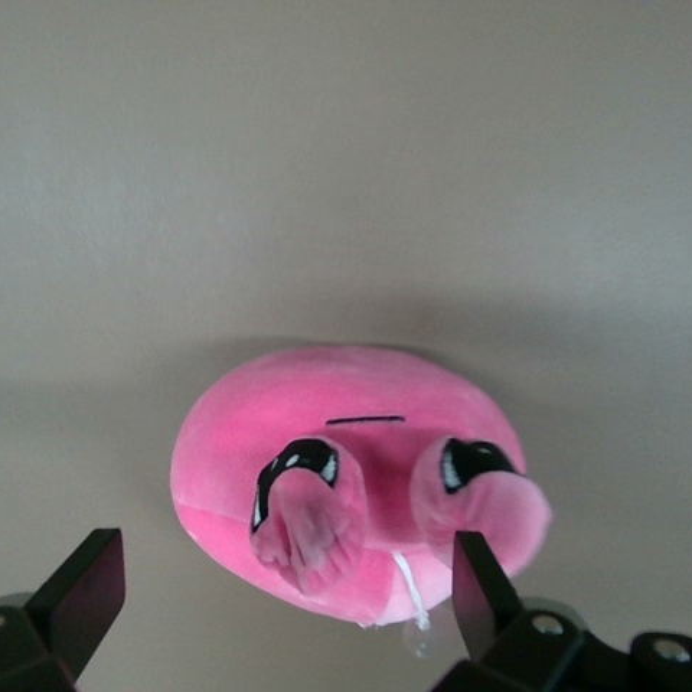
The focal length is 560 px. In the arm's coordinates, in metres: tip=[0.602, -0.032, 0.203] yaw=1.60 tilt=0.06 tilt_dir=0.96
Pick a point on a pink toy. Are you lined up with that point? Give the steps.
Pink toy: pixel (333, 464)
Going straight down, the gripper lands at: (289, 527)
Error right in the picture ≈ 0.016 m
Error up in the picture ≈ 0.016 m
Picture right, in the arm's axes = (cos(yaw), sin(yaw)) = (cos(1.60), sin(1.60)) = (-0.029, 1.000)
Picture up, in the arm's axes = (-sin(yaw), cos(yaw)) = (-1.000, -0.029)
Move = error right × picture right + error up × picture up = 0.016 × (-0.029, 1.000) + 0.016 × (-1.000, -0.029) = (-0.016, 0.016) m
Goal = tip + move = (0.602, -0.032) + (-0.016, 0.016) = (0.586, -0.016) m
Distance to move = √((-0.016)² + 0.016²) = 0.023 m
Lined up (within 0.02 m)? 0.023 ≥ 0.02, so no
